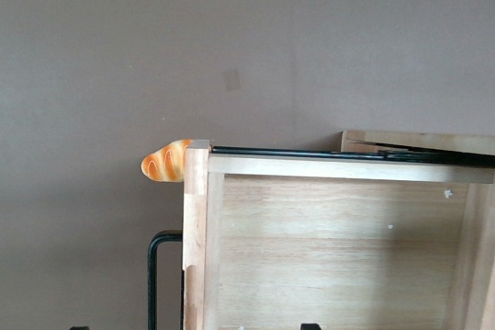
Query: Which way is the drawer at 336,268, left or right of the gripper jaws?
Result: Should be right.
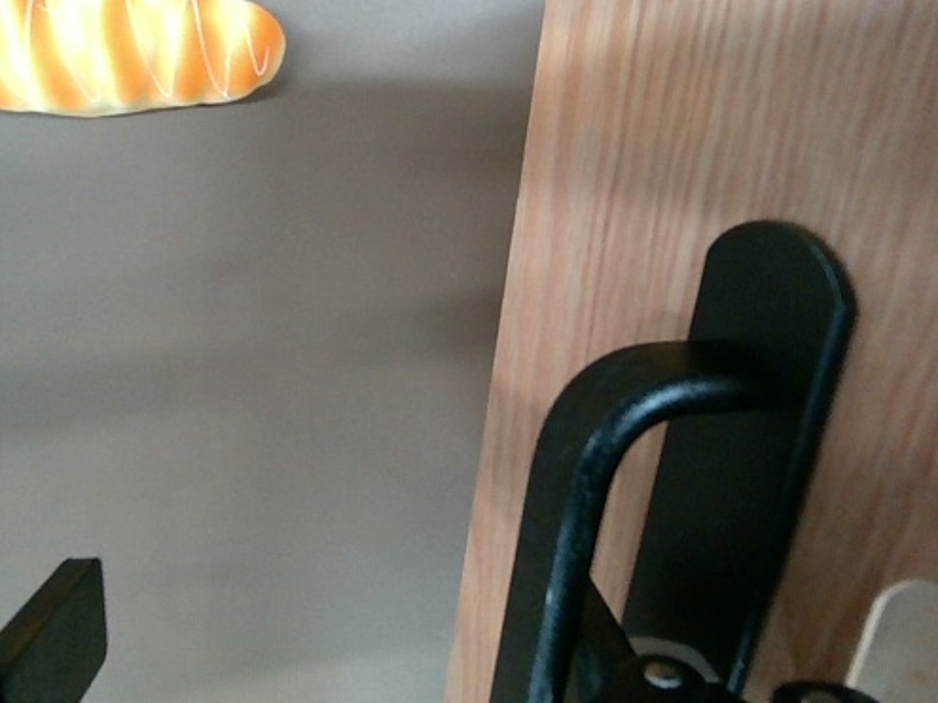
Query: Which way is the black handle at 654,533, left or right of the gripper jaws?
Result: Should be right.
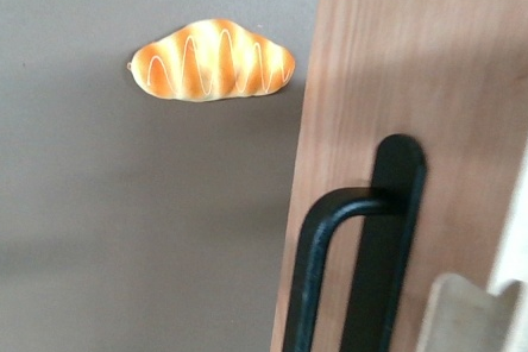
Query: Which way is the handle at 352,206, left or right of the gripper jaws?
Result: Should be right.
